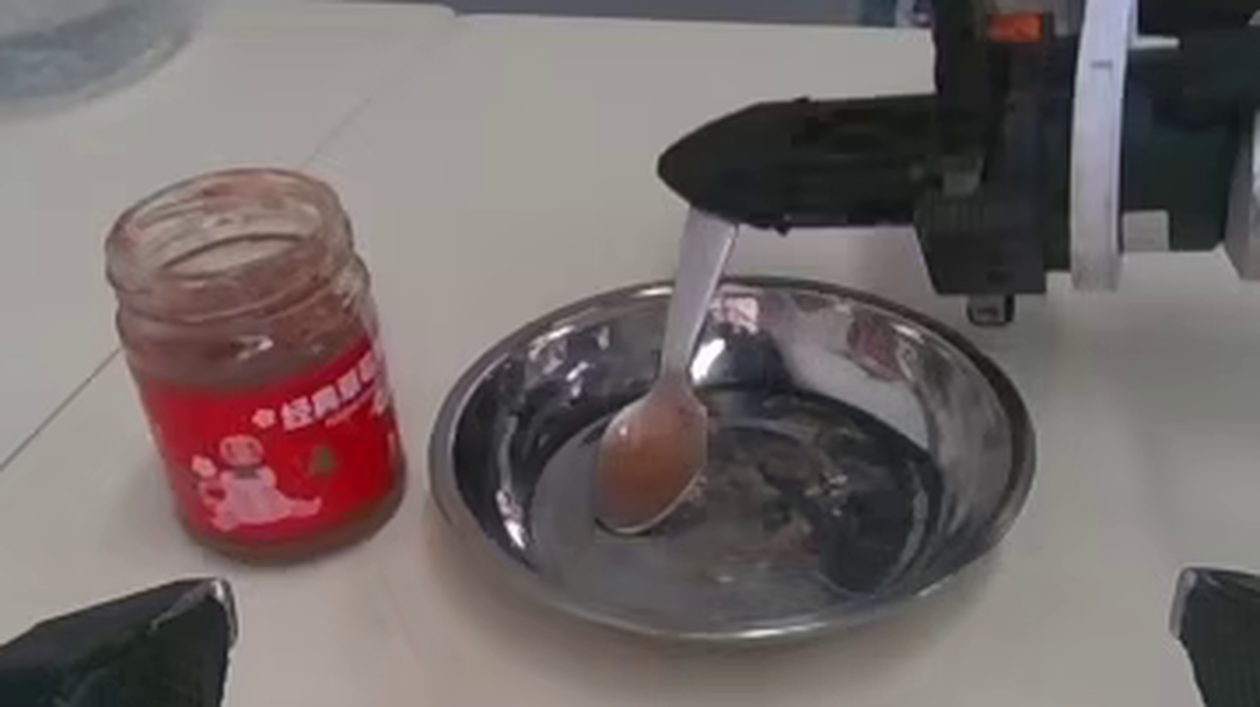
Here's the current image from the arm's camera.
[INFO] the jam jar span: 0.090 meters
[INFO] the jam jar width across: 0.053 meters
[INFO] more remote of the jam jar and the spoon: the spoon
